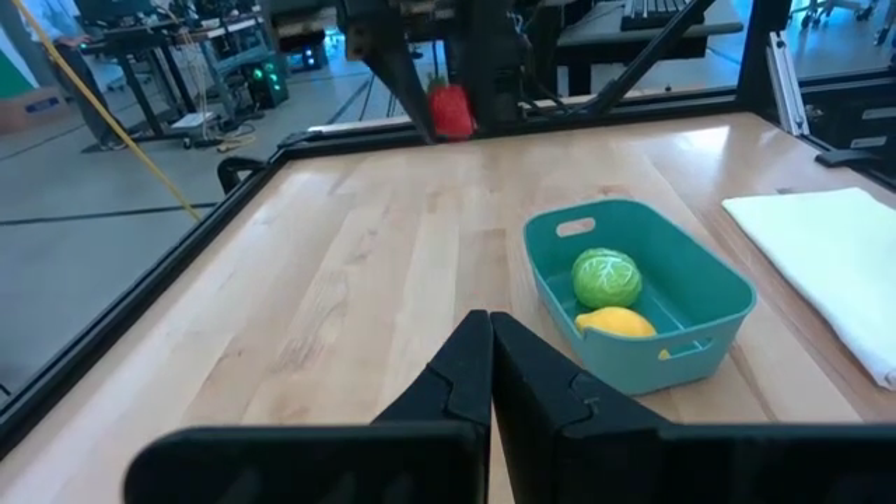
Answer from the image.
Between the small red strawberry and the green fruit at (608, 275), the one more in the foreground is the small red strawberry.
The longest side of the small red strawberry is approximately 0.037 m.
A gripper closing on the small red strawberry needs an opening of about 0.022 m.
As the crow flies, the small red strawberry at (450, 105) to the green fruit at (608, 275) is 0.160 m.
